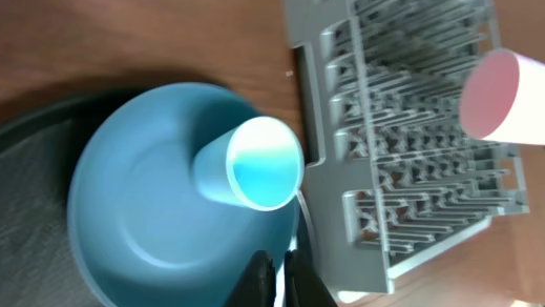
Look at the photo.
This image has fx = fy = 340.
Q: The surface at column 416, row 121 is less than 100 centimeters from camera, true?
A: yes
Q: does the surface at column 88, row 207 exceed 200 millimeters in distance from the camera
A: yes
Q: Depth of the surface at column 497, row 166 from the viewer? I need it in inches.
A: 27.0 inches
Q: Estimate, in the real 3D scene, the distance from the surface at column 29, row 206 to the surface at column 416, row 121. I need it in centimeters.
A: 54.9 centimeters
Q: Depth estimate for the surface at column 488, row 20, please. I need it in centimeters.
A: 67.4 centimeters
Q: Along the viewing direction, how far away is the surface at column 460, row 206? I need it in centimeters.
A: 64.1 centimeters
